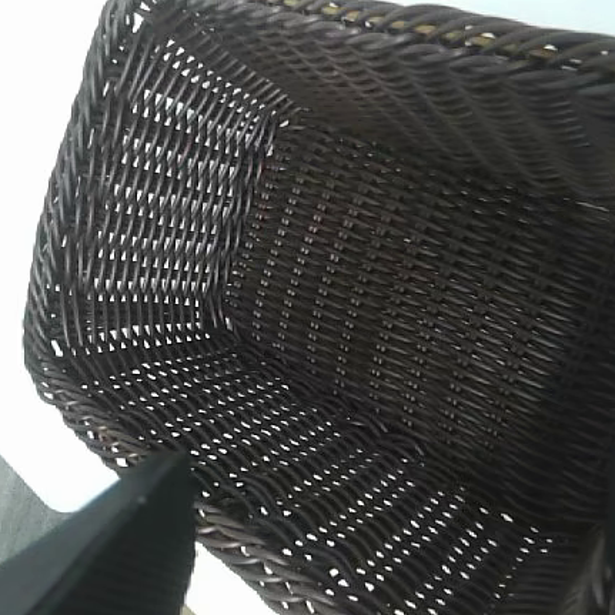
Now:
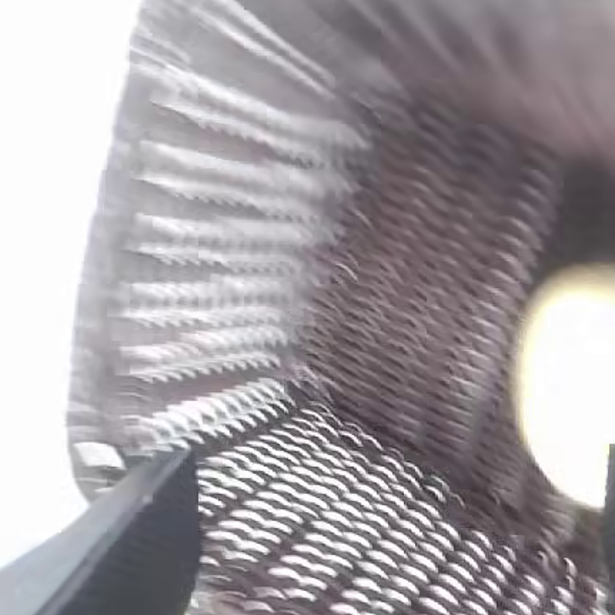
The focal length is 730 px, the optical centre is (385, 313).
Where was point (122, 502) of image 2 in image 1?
on the gripper
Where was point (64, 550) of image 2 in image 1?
on the gripper
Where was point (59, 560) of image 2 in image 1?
on the gripper
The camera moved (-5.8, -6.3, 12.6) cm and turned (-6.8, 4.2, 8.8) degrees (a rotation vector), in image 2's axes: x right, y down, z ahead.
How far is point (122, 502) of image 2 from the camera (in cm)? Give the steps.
Same point in image 1: it moves with the camera, so can't triangulate
Depth by eye ≈ 9.8 cm
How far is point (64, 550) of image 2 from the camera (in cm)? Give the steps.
Same point in image 1: it moves with the camera, so can't triangulate
Depth by eye ≈ 8.8 cm
